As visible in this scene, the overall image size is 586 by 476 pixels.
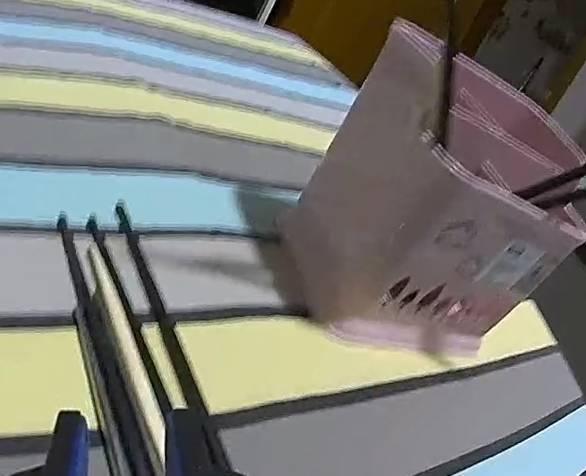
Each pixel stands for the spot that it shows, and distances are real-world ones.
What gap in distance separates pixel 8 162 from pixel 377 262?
7.47 inches

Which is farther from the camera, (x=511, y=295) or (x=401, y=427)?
(x=511, y=295)

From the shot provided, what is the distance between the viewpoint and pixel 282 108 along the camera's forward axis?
1.574 feet

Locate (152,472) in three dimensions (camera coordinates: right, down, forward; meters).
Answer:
(-0.046, 0.082, 0.175)

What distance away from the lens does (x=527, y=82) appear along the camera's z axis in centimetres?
387.6

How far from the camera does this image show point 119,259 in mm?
241

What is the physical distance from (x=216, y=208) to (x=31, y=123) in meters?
0.117

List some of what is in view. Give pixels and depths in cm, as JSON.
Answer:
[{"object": "loose chopsticks", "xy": [131, 351], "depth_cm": 20.8}, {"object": "pink holder", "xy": [436, 216], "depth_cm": 24.4}]

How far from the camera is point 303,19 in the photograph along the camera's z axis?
159.5cm

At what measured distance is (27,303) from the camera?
0.646 ft

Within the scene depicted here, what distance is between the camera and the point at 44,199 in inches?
9.62

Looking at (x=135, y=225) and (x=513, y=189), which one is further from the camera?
(x=513, y=189)

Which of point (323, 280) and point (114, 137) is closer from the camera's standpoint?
point (323, 280)

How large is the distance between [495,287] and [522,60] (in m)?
4.008

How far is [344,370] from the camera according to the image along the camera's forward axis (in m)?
0.268

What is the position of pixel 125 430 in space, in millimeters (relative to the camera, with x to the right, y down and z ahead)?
(-57, 69, 181)

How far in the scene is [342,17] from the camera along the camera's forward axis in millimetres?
1665

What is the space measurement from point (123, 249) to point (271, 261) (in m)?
0.085
